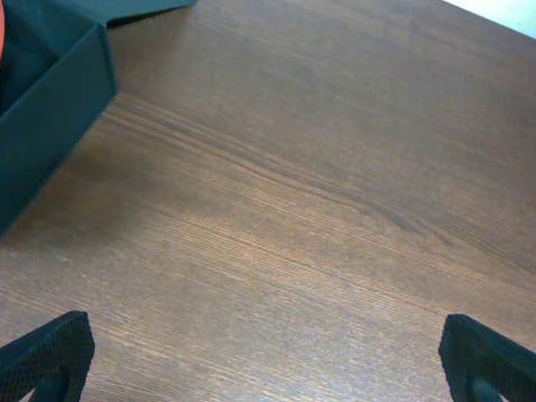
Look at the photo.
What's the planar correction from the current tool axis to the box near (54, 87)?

15.8 centimetres to the left, then 3.6 centimetres up

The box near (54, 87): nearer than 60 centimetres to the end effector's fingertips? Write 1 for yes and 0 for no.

1

